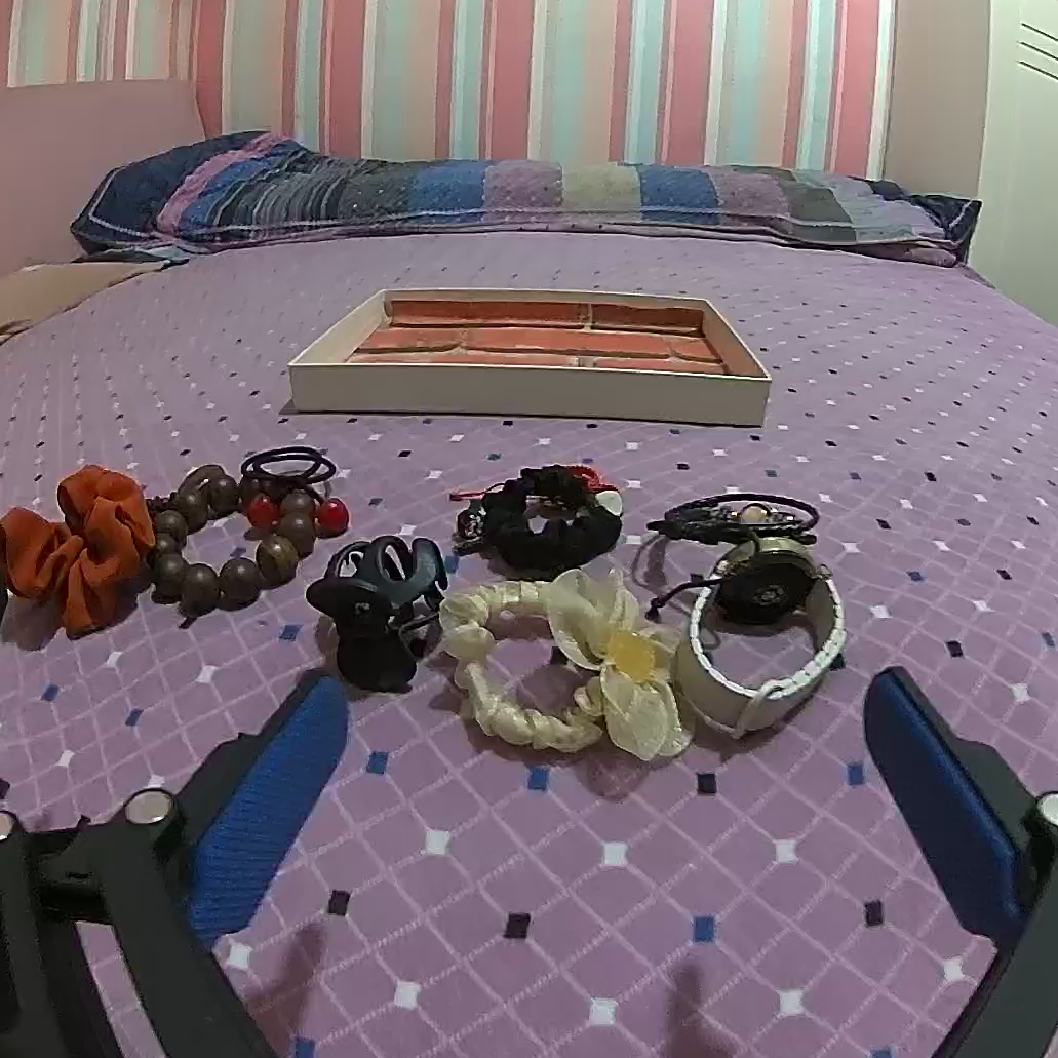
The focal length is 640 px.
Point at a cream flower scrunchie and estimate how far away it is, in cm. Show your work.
Location: (601, 635)
Opposite edges: (456, 682), (672, 658)
Apparent size = √((672 − 456)² + (682 − 658)²) = 217 px
Real size ≈ 7.4 cm
Distance from the camera = focal length × real size ÷ apparent size = 640 × 7.4 ÷ 217 = 21.8 cm
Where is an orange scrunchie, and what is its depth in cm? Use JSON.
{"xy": [77, 561], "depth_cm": 20.9}
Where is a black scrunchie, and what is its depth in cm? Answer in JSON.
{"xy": [499, 524], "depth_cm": 27.1}
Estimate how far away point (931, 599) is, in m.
0.252
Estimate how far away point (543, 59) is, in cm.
154.7
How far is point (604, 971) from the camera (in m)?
0.138
